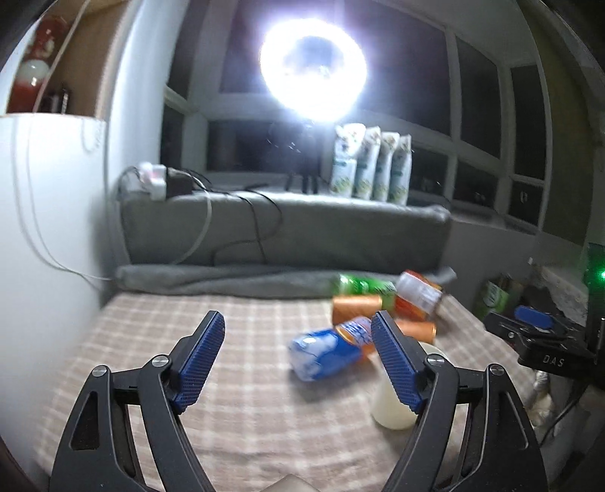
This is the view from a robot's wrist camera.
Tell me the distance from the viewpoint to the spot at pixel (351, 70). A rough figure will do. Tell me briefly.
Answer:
I'd estimate 45 cm.
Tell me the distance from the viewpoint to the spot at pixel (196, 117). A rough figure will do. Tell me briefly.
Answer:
I'd estimate 96 cm.
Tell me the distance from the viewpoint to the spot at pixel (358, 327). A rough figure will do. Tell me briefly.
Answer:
I'd estimate 31 cm.
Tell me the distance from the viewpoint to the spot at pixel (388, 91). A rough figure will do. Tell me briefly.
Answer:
I'd estimate 107 cm.
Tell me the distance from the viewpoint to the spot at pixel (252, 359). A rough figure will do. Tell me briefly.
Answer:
I'd estimate 31 cm.
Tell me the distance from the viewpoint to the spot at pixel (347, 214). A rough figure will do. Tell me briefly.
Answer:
I'd estimate 49 cm.
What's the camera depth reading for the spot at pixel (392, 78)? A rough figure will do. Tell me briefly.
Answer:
The camera is 104 cm from the spot at pixel (392, 78).
